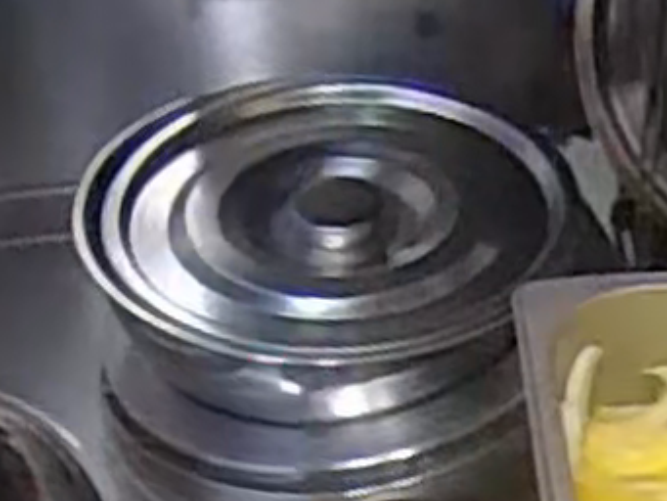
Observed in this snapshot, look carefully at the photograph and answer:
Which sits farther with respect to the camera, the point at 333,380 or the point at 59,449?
the point at 59,449

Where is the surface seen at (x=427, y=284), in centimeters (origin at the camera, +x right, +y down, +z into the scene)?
(5.2, 1.9, 83.6)

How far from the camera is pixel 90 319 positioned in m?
1.106

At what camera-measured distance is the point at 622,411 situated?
28.79 inches

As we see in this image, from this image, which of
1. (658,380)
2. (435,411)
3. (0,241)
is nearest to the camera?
(658,380)

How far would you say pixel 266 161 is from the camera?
0.975m

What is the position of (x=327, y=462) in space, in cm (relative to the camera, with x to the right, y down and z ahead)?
(-0.3, 11.5, 80.8)

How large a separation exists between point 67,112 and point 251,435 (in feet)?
1.970

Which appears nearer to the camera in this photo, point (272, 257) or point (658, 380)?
point (658, 380)

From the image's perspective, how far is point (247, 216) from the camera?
921 millimetres

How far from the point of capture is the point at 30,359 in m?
1.120

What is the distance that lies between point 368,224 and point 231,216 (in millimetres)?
91

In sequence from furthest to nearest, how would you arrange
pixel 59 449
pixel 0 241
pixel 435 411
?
pixel 0 241 > pixel 59 449 > pixel 435 411

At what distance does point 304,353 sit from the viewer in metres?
0.794

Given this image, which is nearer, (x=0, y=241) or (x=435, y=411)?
(x=435, y=411)

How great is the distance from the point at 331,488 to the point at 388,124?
29.3cm

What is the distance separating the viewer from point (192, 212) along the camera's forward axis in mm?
918

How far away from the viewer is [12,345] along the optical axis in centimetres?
112.4

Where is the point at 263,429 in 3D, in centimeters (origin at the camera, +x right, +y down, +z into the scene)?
(-4.0, 10.2, 84.1)

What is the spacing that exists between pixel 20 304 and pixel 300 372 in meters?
0.393

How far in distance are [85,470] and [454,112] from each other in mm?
337

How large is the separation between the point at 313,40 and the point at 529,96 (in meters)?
0.181

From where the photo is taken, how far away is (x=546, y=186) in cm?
92.9
